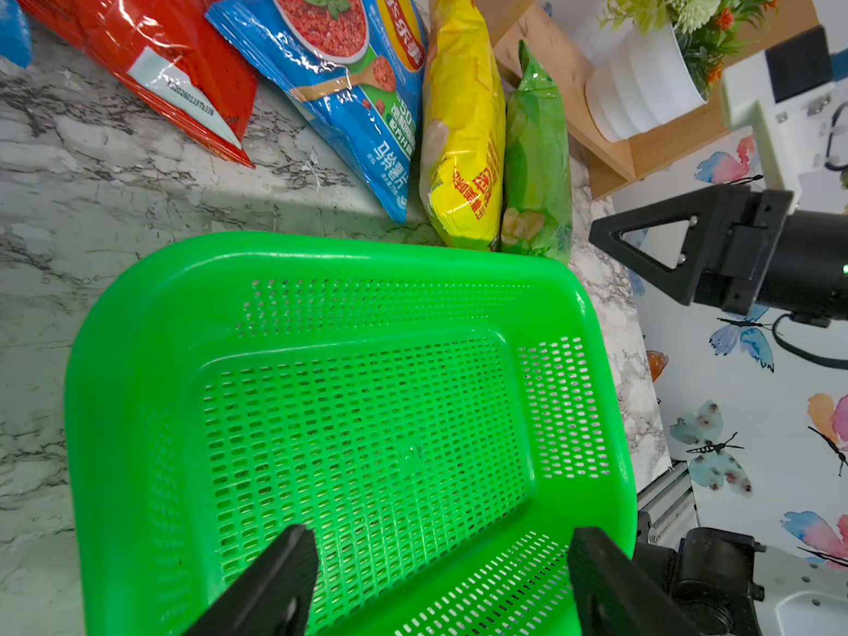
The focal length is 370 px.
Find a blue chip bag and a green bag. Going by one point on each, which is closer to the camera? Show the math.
Blue chip bag: at (340, 51), depth ≈ 24.3 cm
Green bag: at (537, 217), depth ≈ 31.3 cm
Depths: 24.3 < 31.3
Closer to the camera: blue chip bag
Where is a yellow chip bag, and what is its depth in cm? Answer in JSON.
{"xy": [463, 105], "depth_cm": 28.7}
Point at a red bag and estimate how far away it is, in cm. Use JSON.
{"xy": [154, 42], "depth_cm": 19.3}
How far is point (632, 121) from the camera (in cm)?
49.7
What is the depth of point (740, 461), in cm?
63.3
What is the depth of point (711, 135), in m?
0.520
